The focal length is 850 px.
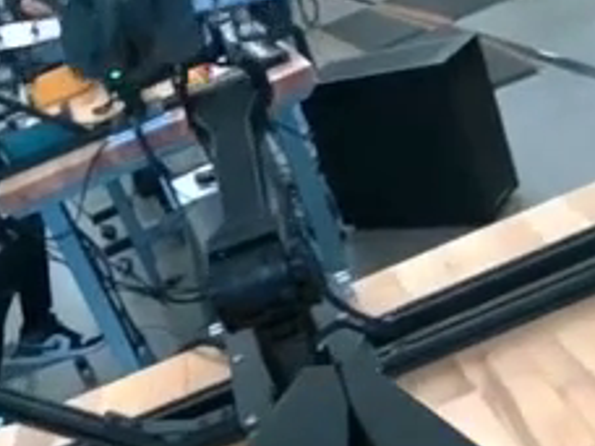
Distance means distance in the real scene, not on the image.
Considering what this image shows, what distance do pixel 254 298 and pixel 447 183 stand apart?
2003mm

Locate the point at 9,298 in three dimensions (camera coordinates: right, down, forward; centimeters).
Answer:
(-72.8, 19.1, 208.9)

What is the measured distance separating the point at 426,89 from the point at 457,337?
189.2cm

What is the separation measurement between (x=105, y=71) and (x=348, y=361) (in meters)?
0.330

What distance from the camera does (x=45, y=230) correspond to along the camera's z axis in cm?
202.4

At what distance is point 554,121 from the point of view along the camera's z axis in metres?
3.241

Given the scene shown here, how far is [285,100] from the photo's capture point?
1.918m

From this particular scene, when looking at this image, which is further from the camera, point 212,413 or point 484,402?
point 212,413

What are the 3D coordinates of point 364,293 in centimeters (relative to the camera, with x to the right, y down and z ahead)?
(6.5, 7.0, 83.6)

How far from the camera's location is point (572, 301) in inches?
27.83

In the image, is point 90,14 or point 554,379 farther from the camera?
point 554,379

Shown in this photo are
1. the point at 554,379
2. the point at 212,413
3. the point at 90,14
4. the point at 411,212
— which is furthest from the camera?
the point at 411,212

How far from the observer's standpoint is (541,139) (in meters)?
3.126

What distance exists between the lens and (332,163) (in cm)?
277.5

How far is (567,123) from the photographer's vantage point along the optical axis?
3.167 m

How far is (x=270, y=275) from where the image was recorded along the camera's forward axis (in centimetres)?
66.6

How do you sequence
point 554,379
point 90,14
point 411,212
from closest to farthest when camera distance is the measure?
point 90,14, point 554,379, point 411,212

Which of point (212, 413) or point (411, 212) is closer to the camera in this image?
point (212, 413)

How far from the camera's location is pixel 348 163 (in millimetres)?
2747

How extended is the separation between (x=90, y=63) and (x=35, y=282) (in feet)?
6.241

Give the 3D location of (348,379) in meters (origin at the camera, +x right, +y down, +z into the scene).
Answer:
(0.006, 0.019, 0.100)

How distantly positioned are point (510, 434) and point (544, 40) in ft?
12.765
